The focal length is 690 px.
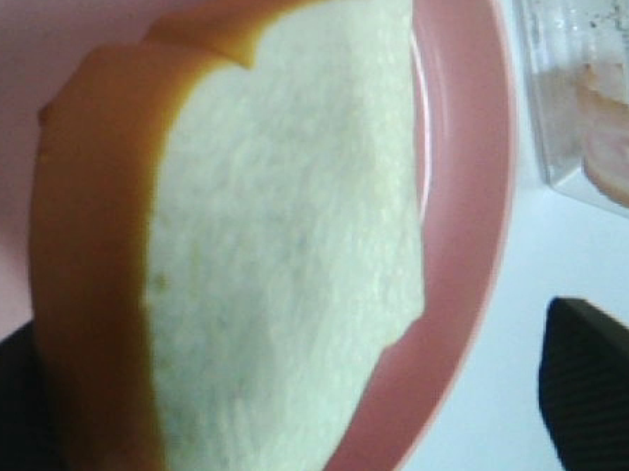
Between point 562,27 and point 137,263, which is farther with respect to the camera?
point 562,27

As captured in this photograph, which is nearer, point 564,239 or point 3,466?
point 3,466

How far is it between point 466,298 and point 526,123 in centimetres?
9.0

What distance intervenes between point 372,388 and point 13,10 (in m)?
0.153

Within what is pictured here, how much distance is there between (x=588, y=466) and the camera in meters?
0.108

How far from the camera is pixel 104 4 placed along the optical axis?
0.155m

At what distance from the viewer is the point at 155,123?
0.084 m

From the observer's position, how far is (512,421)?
32.0cm

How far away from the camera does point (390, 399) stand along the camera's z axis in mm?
229

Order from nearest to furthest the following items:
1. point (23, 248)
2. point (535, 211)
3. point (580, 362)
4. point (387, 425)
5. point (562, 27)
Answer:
point (580, 362) < point (23, 248) < point (387, 425) < point (562, 27) < point (535, 211)

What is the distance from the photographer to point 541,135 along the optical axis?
28.4 centimetres

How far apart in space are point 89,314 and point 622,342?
73 mm

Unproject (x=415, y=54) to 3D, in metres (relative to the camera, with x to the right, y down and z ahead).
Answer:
(0.031, -0.055, 0.206)

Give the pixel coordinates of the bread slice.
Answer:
(277, 284)

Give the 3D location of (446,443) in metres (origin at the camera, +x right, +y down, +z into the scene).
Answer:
(0.053, 0.083, 0.292)

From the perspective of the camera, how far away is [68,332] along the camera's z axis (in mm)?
87

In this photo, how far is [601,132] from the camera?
256 millimetres

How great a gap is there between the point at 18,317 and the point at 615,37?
20.1 cm
